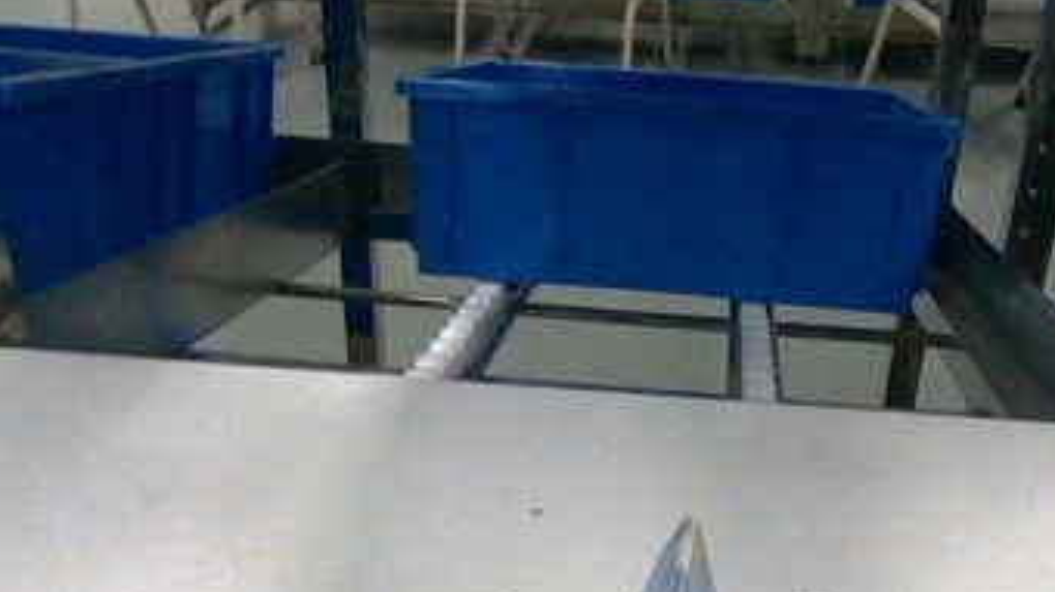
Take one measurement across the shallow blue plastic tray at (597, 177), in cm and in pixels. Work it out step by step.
Actual size: about 44.4 cm
Edge pixels: (411, 164), (937, 203)
Size in the image = sqrt((937 - 411)^2 + (203 - 164)^2) = 527 px
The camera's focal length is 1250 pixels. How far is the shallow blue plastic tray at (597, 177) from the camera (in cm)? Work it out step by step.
Depth = focal length * actual size / size in the image = 1250 * 44.4 / 527 = 105.3 cm
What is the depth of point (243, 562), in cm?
53.1
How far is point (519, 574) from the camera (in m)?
0.53
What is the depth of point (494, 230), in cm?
107.5
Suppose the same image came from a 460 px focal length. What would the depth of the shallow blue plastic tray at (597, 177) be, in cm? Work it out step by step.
Depth = focal length * actual size / size in the image = 460 * 44.4 / 527 = 38.8 cm
